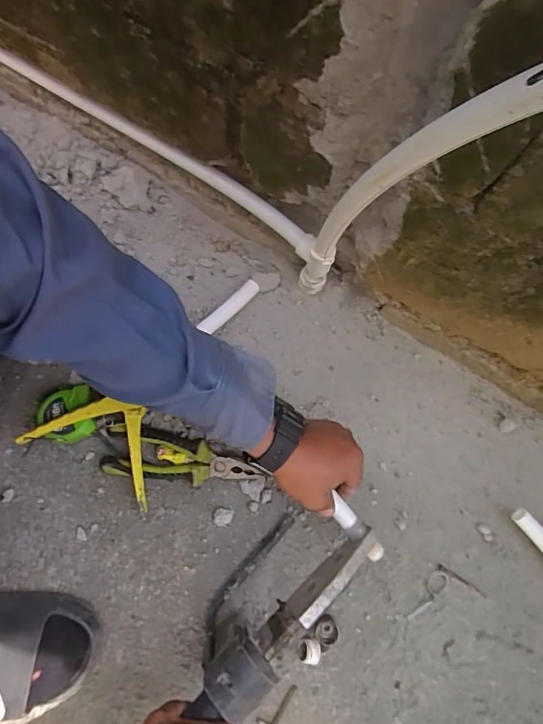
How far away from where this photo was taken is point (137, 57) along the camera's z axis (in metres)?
0.403

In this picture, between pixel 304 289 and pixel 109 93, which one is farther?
pixel 304 289

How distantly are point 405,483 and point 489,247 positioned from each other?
0.327 metres

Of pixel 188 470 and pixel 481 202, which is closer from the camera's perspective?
pixel 481 202

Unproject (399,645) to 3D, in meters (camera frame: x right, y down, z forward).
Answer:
(0.154, 0.340, 0.544)

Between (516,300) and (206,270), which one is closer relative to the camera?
(516,300)

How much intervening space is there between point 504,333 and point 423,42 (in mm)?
297

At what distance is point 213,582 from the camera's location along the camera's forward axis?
1.808ft

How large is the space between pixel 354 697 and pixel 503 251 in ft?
1.708

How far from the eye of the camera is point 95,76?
47.3 centimetres

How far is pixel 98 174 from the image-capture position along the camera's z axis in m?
0.610

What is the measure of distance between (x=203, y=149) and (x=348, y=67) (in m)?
0.224

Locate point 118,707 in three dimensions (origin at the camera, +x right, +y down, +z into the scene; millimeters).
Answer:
(-178, 402, 531)

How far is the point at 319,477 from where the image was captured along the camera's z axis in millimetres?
428

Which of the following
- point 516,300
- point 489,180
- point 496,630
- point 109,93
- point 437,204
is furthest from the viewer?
point 496,630

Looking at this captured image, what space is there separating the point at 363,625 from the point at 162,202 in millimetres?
601

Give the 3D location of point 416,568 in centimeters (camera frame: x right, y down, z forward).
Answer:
(17.9, 25.5, 55.8)

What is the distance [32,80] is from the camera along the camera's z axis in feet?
1.829

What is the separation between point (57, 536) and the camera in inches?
21.98

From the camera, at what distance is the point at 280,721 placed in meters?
0.524

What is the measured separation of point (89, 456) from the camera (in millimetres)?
578

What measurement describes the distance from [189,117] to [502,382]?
482mm

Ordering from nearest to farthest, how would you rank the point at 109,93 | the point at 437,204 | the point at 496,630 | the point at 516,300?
1. the point at 437,204
2. the point at 516,300
3. the point at 109,93
4. the point at 496,630
